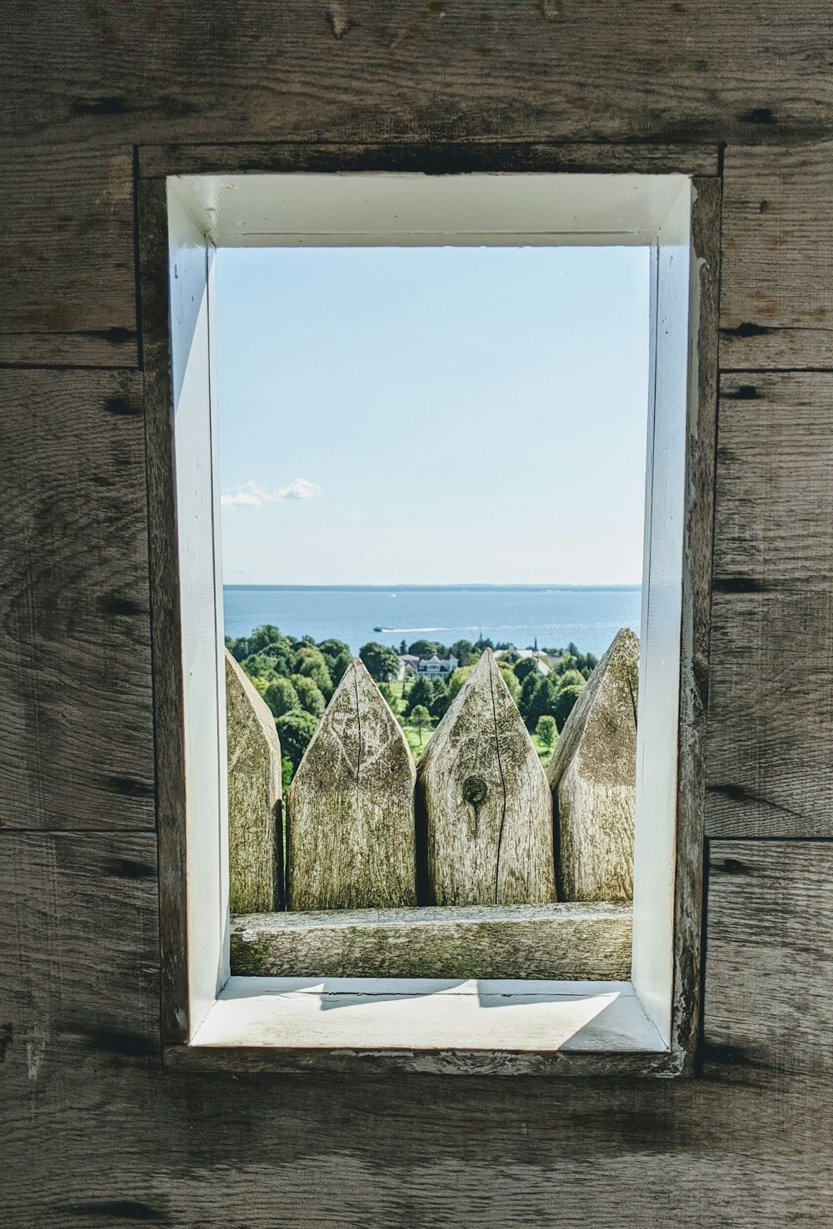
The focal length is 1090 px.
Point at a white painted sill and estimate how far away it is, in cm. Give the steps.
Position in the image: (428, 1029)
Endpoints: (170, 1047), (656, 1032)
Apparent size = √((656 - 170)² + (1047 - 1032)²) = 486 px
Real size ≈ 54.8 cm
Distance from the camera = focal length × real size / apparent size = 1090 × 54.8 / 486 = 122.9 cm
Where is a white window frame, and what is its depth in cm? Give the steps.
Position in the image: (197, 639)
Endpoints: (406, 172), (442, 1069)
Apparent size = √((442 - 406)² + (1069 - 172)²) = 898 px
Real size ≈ 100.3 cm
Distance from the camera = focal length × real size / apparent size = 1090 × 100.3 / 898 = 121.7 cm
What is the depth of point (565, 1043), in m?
1.20
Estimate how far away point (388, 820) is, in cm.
136.8
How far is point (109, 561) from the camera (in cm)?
118.7
